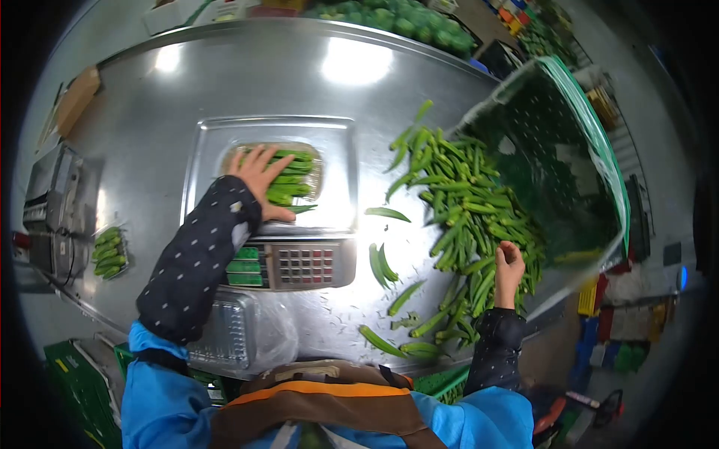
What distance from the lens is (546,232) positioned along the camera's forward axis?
69.9 centimetres

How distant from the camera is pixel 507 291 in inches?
14.07

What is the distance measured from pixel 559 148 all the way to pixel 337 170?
843 millimetres

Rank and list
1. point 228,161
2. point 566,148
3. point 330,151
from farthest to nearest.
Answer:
point 566,148, point 330,151, point 228,161

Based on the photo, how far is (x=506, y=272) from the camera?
375 millimetres

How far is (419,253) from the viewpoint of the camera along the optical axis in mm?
559

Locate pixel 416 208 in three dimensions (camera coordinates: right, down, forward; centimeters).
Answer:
(14.1, -2.8, 58.0)

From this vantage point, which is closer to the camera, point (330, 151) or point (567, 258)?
point (330, 151)

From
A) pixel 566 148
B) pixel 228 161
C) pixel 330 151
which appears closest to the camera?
pixel 228 161

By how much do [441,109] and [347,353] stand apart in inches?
30.28

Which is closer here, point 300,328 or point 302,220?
point 302,220

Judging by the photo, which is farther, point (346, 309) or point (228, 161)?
point (346, 309)

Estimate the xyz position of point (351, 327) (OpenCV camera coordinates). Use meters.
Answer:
(-0.024, 0.243, 0.478)

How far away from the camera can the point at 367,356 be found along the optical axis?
18.86 inches

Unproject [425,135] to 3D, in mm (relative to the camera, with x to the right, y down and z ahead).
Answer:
(181, -237, 604)

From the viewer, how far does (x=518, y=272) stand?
368mm

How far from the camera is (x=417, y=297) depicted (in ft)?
1.74

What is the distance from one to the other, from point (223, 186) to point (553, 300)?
2.699ft

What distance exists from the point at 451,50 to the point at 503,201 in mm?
1509

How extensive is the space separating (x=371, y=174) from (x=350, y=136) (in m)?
0.15

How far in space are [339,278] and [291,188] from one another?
0.670 feet

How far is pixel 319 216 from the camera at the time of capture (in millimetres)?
397

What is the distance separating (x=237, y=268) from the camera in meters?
0.40
